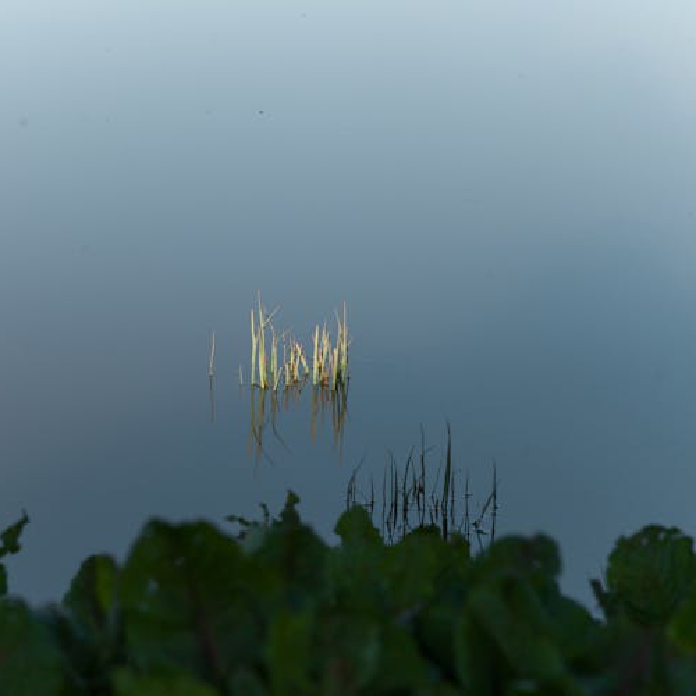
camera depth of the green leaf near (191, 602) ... 1.72 metres
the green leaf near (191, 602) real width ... 0.17 metres
